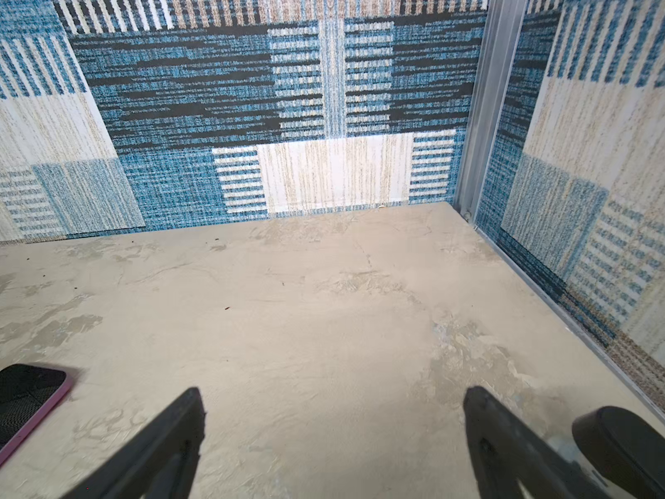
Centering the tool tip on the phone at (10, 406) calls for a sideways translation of 10.4in to the left.
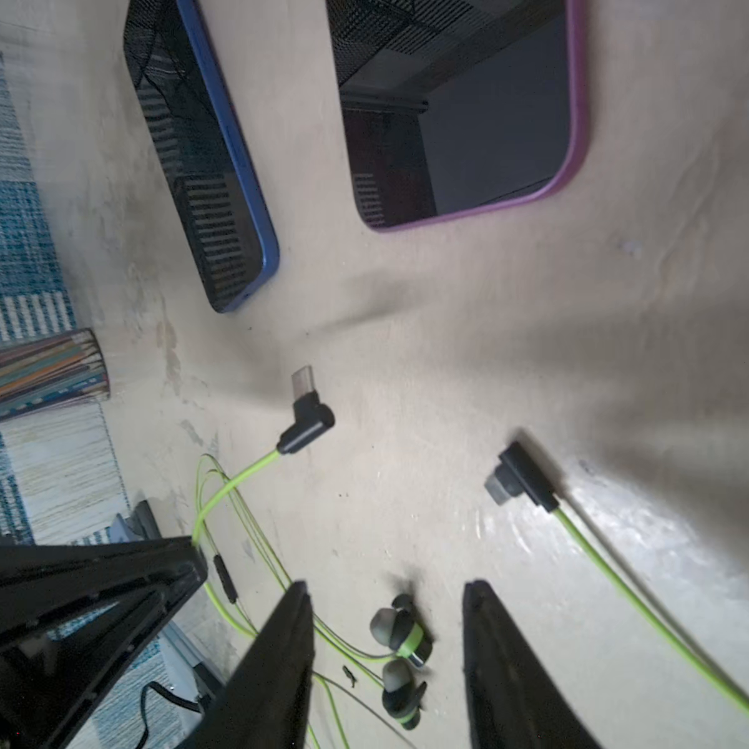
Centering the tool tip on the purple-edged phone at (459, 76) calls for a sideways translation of 0.7in to the right.
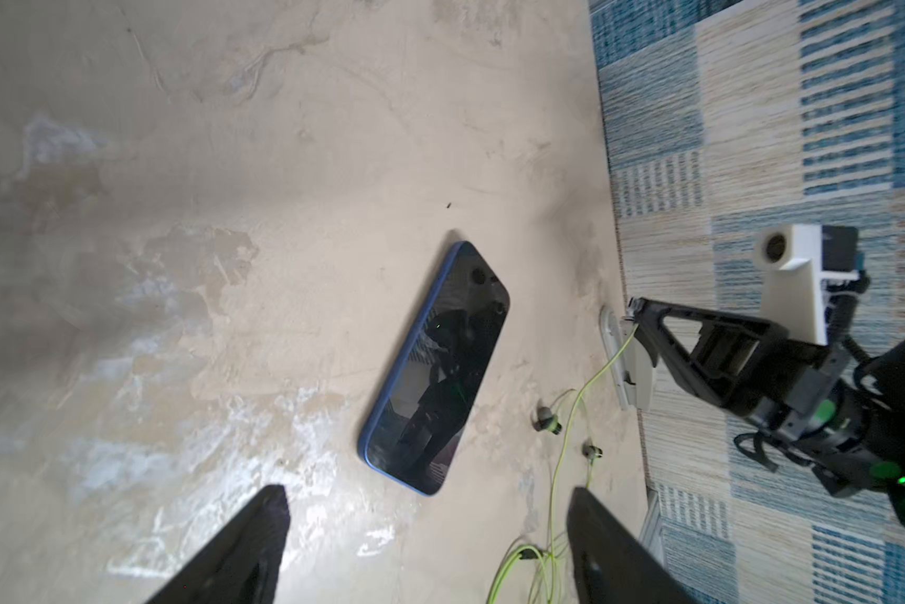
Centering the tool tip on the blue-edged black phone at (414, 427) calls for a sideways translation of 0.5in to the left.
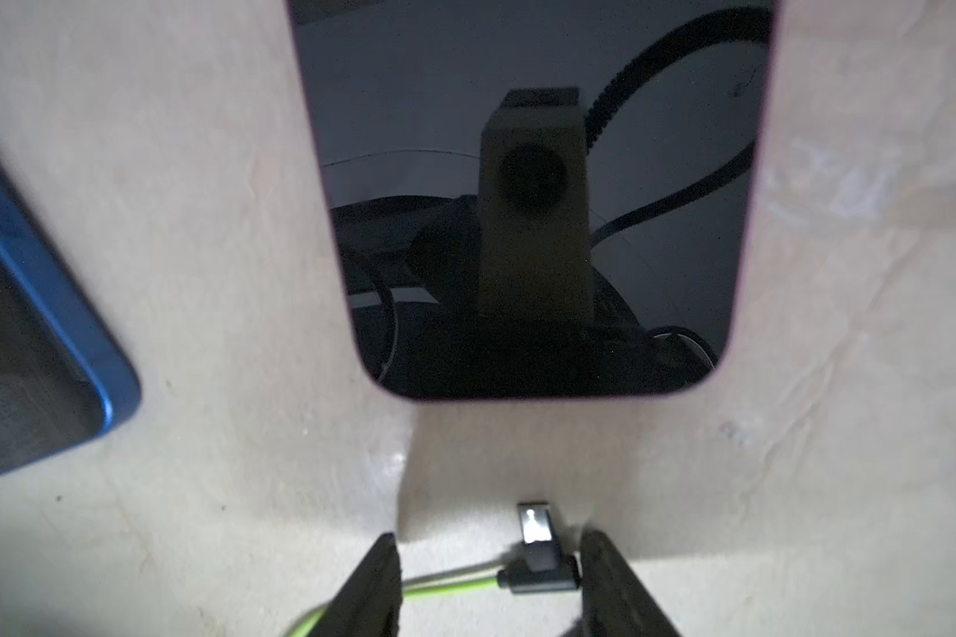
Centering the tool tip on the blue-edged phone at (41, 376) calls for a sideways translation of 4.2in to the left.
